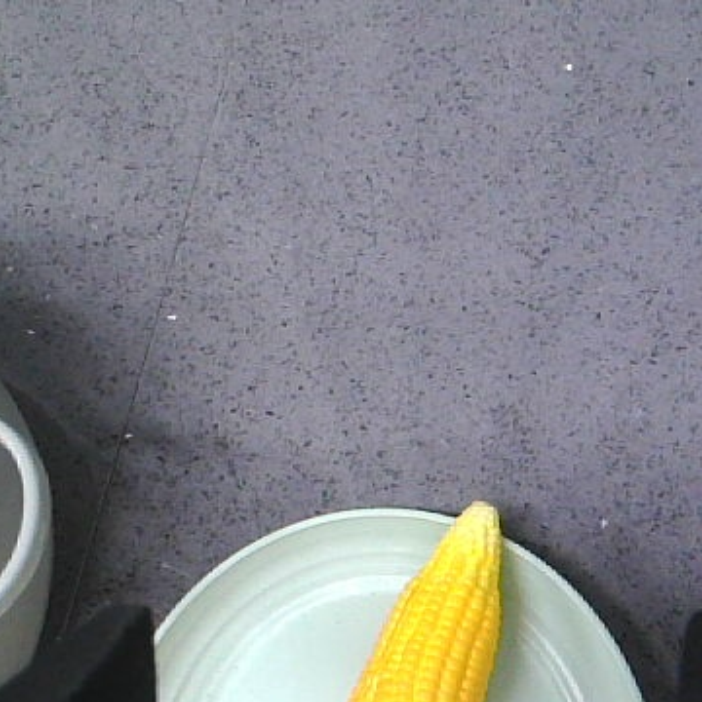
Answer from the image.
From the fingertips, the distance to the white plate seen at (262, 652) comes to 10.6 inches.
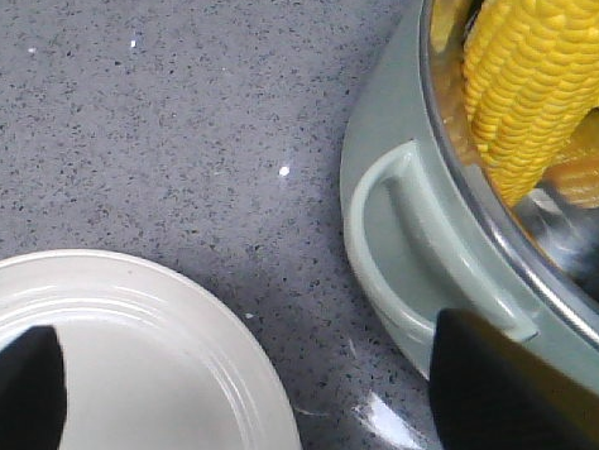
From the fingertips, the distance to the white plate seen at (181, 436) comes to 6.8 inches.
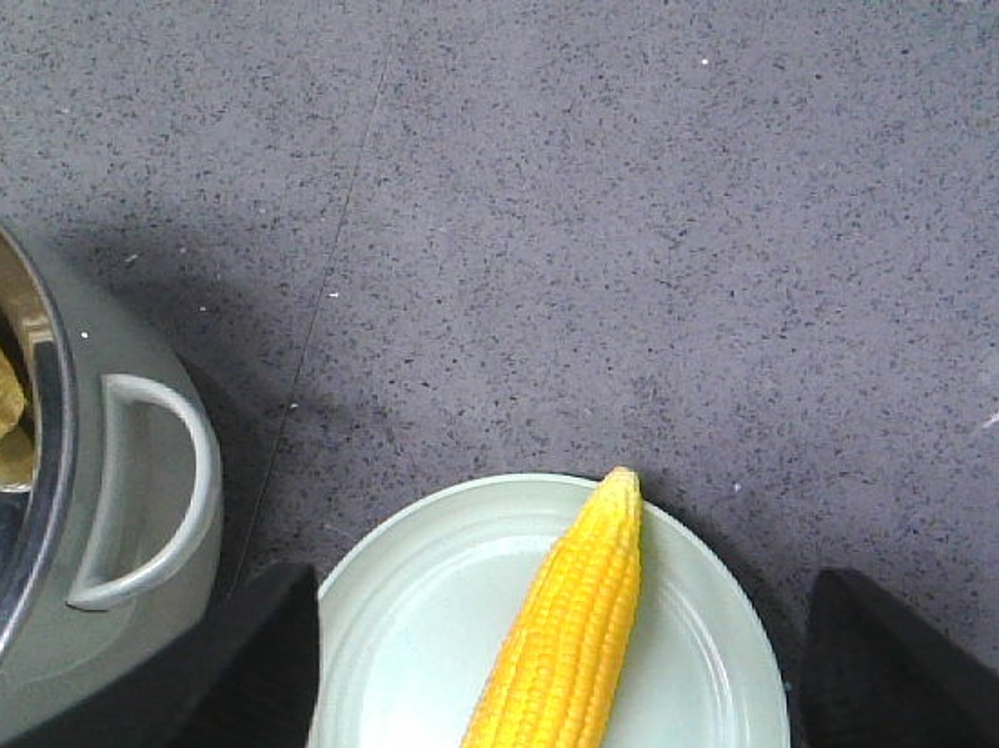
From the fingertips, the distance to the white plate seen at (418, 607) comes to 10.5 inches.
